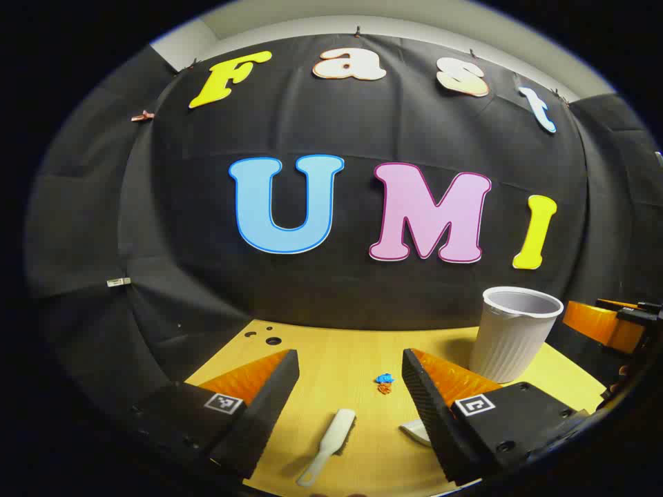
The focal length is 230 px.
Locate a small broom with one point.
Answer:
(328, 445)

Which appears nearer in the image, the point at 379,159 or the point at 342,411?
the point at 342,411

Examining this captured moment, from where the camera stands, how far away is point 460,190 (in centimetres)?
51.6

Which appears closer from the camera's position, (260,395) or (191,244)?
(260,395)

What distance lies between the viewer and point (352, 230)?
0.59 m

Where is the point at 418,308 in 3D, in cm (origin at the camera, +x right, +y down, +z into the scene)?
(26.9, 21.3, 63.0)

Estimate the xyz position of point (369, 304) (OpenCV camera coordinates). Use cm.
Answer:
(11.7, 19.8, 65.6)

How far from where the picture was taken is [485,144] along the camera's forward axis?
0.47 metres

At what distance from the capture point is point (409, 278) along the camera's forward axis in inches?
24.10

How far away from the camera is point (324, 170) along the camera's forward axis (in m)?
0.55

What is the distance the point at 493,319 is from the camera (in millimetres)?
355

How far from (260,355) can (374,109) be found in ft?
2.80

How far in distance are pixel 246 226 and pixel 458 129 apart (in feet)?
2.30

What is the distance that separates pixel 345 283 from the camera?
2.101 ft

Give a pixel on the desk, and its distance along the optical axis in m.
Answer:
(334, 359), 0.549 m

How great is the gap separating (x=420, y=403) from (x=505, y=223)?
0.67 m

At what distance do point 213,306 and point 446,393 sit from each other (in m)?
0.82

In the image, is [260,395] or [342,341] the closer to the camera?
[260,395]

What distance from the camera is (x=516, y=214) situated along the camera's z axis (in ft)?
1.64
